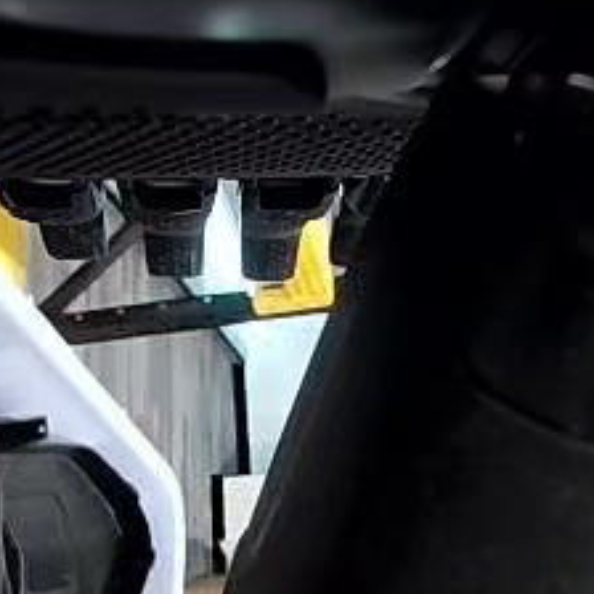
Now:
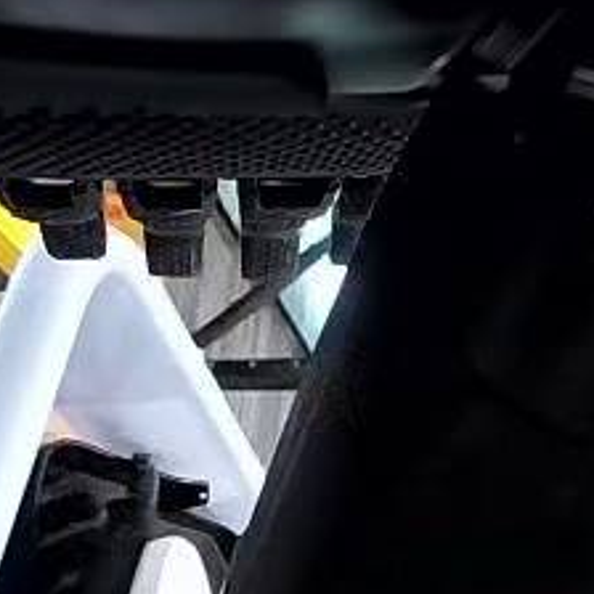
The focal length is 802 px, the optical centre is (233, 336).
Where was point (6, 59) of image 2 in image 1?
on the gripper
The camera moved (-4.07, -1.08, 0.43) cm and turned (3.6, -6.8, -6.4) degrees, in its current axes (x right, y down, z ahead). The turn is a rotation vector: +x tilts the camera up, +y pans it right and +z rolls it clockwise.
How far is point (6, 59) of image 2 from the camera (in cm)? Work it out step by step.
Same point in image 1: it moves with the camera, so can't triangulate
Depth by eye ≈ 6.1 cm
